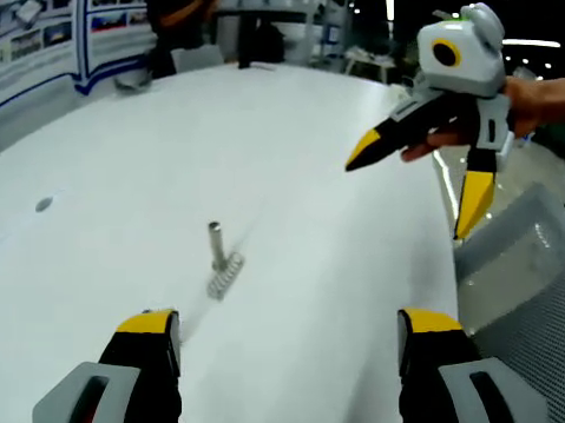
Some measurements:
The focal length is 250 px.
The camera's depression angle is 40 degrees.
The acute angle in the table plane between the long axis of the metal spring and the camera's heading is 17 degrees.
